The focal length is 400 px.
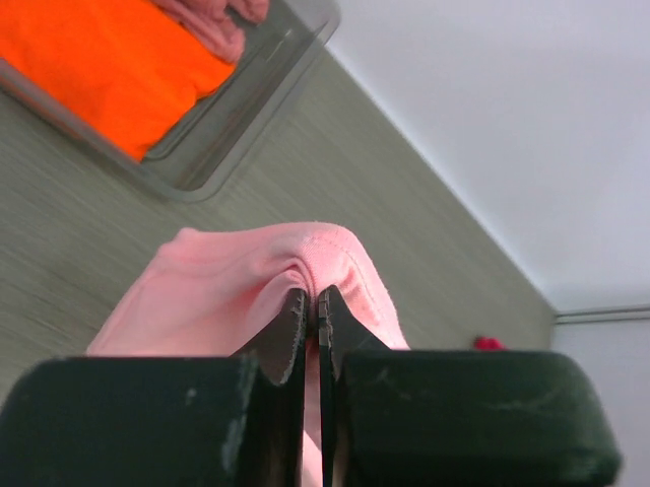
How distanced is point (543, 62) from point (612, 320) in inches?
26.73

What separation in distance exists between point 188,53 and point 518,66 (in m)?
0.47

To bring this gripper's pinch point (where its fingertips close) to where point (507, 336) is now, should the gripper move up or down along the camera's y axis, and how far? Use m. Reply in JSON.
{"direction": "down", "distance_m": 0.173}

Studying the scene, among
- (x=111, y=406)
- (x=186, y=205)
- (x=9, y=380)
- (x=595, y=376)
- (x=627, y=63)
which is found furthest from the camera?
(x=595, y=376)

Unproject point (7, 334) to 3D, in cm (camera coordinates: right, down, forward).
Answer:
(-27.7, 7.7, 34.3)

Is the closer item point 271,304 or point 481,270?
point 271,304

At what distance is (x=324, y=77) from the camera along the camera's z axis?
660 millimetres

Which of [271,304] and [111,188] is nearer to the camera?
[271,304]

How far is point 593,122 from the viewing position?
62.0 centimetres

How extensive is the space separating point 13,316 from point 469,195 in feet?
2.54

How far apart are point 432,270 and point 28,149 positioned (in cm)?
60.7

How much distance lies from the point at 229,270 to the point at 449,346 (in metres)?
0.62

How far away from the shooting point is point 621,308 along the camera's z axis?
0.93m

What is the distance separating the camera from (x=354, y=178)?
653 mm

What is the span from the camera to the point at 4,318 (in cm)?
34.4

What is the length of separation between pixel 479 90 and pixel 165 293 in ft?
2.09

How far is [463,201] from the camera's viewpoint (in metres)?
0.84

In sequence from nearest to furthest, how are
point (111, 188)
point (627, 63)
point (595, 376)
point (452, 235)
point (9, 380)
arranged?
point (9, 380) → point (111, 188) → point (627, 63) → point (452, 235) → point (595, 376)

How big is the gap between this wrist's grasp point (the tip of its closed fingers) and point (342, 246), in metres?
0.02

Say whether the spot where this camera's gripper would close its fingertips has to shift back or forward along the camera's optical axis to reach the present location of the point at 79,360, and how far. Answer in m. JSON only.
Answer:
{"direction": "back", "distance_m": 0.116}

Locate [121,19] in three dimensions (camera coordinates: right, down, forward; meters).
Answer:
(-0.218, -0.241, 0.420)

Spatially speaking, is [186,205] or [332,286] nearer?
[332,286]

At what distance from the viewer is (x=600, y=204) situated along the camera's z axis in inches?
28.78

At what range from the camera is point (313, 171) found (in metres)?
0.60

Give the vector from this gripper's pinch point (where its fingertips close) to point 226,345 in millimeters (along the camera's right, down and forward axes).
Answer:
(-40, 25, 25)

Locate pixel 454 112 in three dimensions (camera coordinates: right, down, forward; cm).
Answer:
(22.7, -23.6, 70.1)

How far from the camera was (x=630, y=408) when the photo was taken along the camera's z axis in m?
0.81
